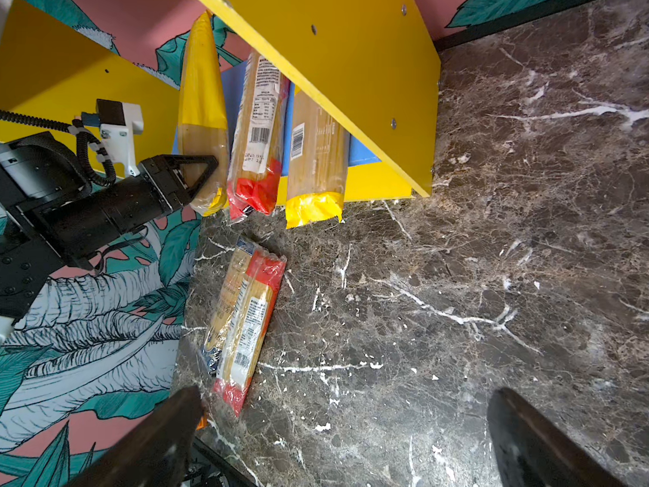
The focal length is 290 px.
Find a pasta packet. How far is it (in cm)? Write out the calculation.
Position in the image: (264, 274)
Opposite edges: (225, 401), (270, 253)
Size in pixels = sqrt((270 - 225)^2 + (401 - 253)^2) = 155 px
Real size ≈ 27.8 cm
Distance = focal length * real size / size in pixels = 290 * 27.8 / 155 = 52.0 cm
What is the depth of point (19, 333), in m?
0.544
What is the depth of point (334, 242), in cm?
50.3
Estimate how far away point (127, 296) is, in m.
0.683
